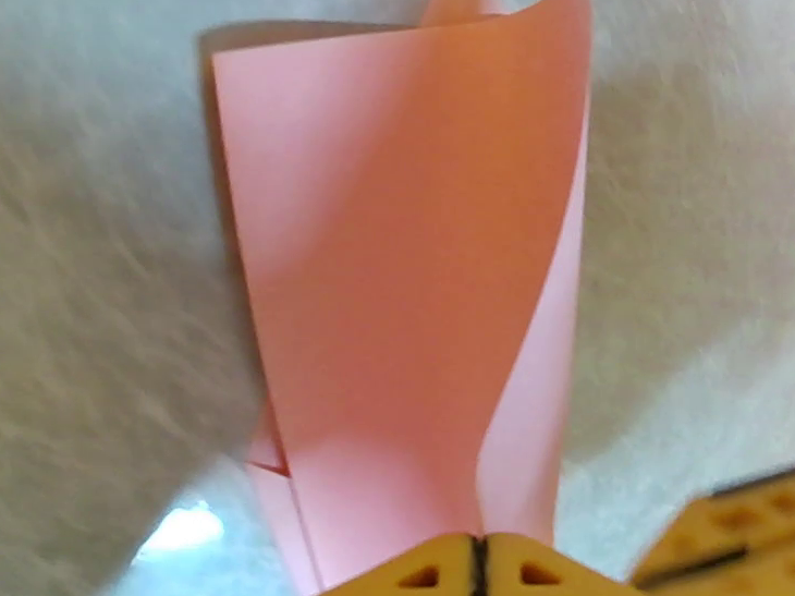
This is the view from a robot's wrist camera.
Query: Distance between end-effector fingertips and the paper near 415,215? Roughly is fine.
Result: 0.05 metres
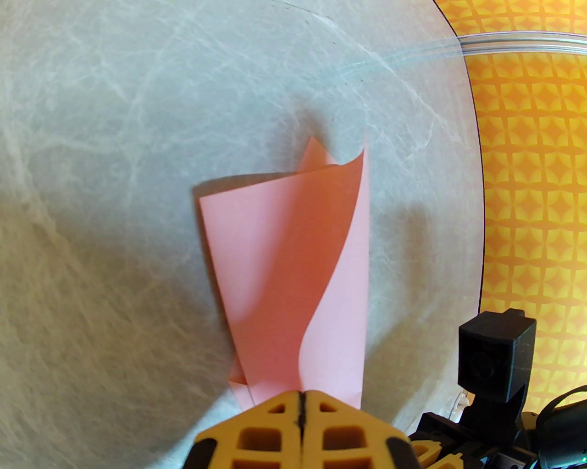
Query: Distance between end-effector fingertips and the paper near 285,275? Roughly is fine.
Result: 0.04 metres
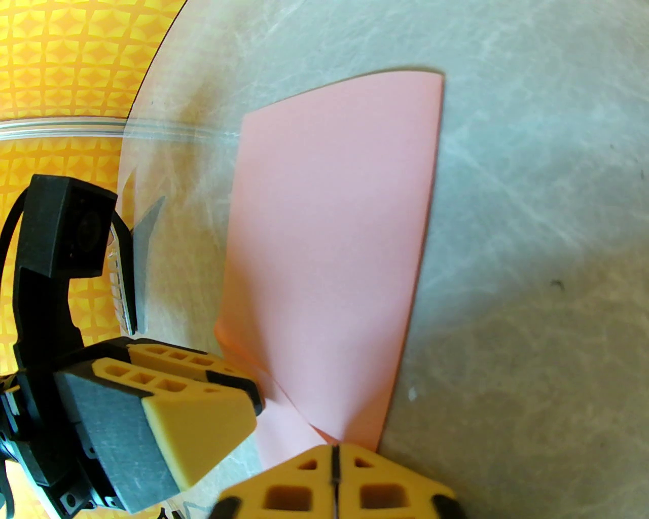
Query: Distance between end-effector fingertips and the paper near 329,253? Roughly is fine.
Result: 0.06 metres
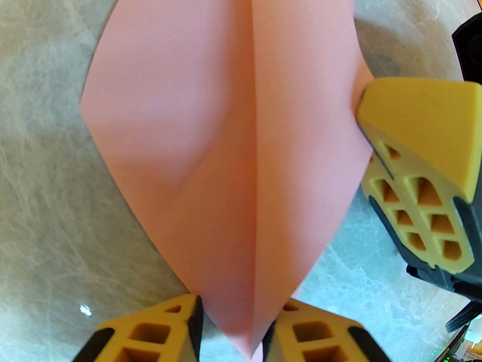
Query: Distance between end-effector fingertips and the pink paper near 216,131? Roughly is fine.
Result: 0.06 metres
